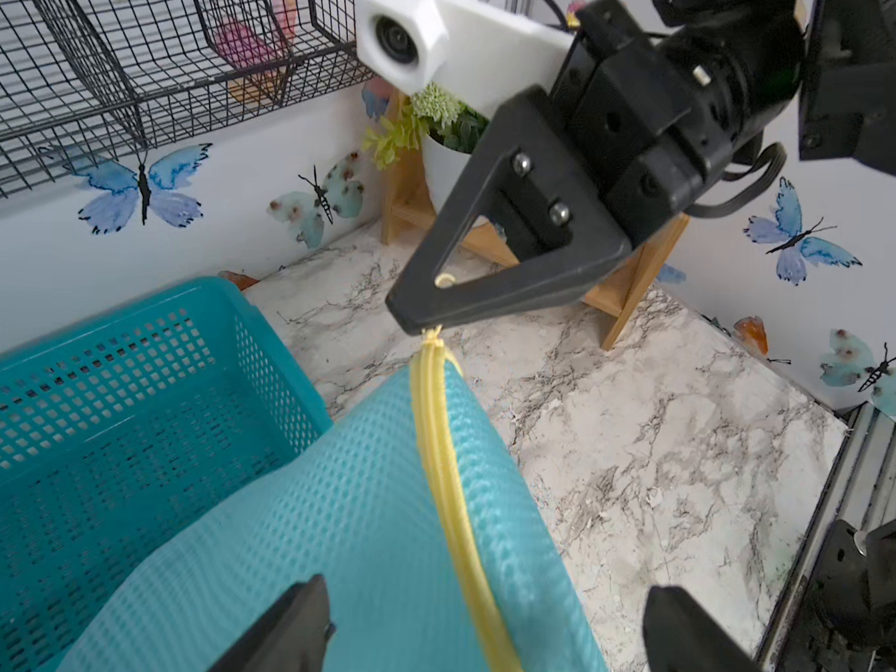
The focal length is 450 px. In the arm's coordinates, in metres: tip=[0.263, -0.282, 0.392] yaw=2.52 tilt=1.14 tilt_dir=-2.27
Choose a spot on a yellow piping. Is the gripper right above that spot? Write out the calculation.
Yellow piping: at (456, 519)
Going straight down, the gripper lands at: (476, 617)
Offset right in the image ≈ -0.005 m
Offset up in the image ≈ 0.020 m
Image right, in the arm's axes = (cos(yaw), sin(yaw)) = (cos(2.52), sin(2.52)) = (-0.813, 0.582)
Image up, in the arm's axes = (-sin(yaw), cos(yaw)) = (-0.582, -0.813)
Move = offset right × image right + offset up × image up = -0.005 × (-0.813, 0.582) + 0.020 × (-0.582, -0.813) = (-0.008, -0.019) m
Target = tip + move = (0.263, -0.282) + (-0.008, -0.019) = (0.255, -0.301) m
Distance to move = √((-0.008)² + (-0.019)²) = 0.021 m
Lined up (within 0.02 m)? 0.021 ≥ 0.02, so no
